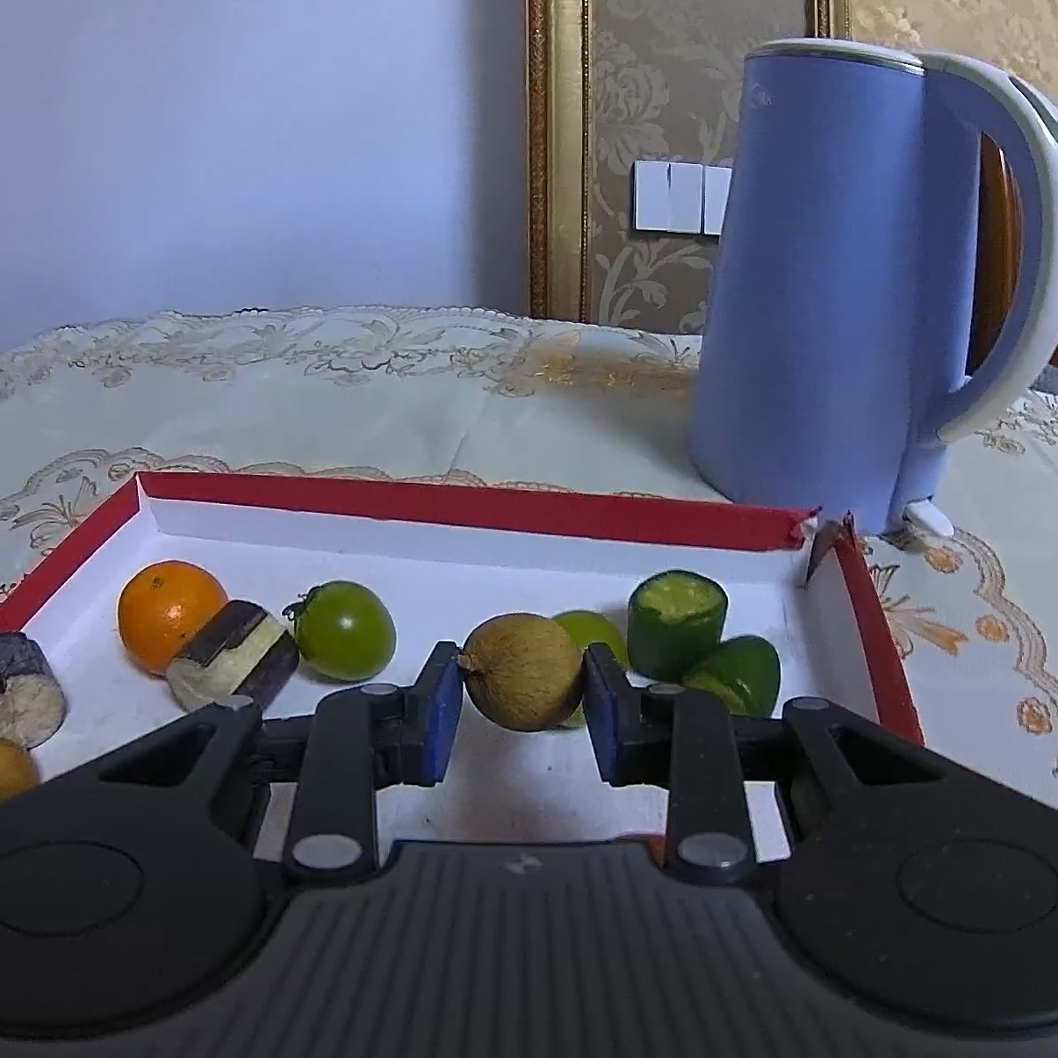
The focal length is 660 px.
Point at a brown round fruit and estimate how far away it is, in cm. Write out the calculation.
Location: (521, 663)
Opposite edges: (520, 613), (520, 730)
Size in pixels = 730 - 613 = 117 px
Actual size ≈ 2.5 cm
Distance = focal length × actual size / size in pixels = 660 × 2.5 / 117 = 14.1 cm
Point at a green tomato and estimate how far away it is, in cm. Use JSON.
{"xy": [345, 636], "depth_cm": 20.5}
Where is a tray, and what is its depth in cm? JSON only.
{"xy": [448, 556], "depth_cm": 27.2}
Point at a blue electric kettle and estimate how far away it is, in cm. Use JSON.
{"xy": [833, 393], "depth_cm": 26.7}
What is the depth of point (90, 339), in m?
0.613
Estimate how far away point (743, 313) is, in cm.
29.1
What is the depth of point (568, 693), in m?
0.132
